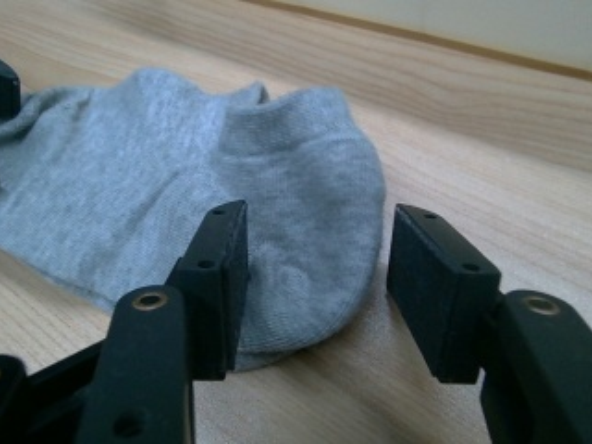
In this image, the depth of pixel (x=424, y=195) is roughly 12.4 centimeters.
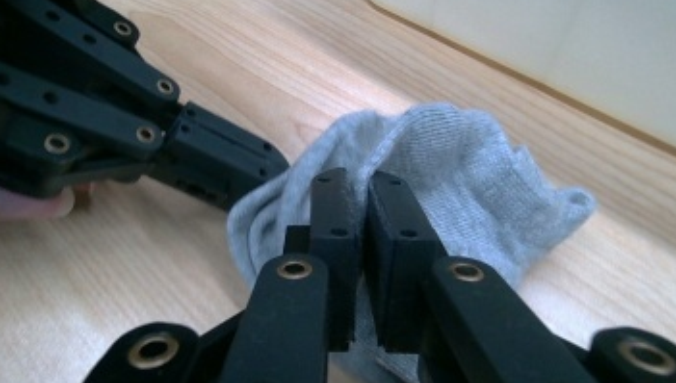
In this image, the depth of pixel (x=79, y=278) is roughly 13.7 centimeters.
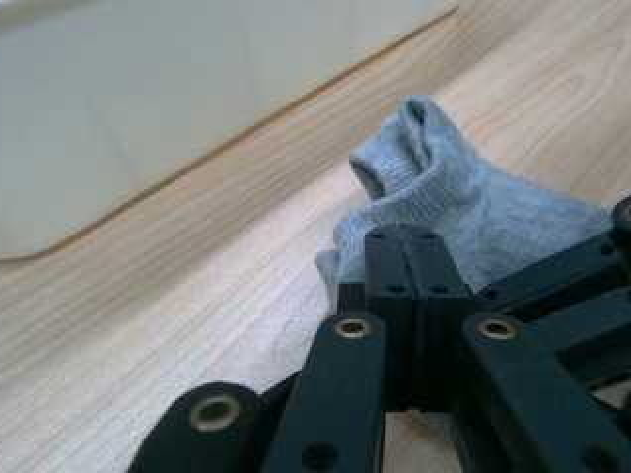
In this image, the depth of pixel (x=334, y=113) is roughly 19.8 centimeters.
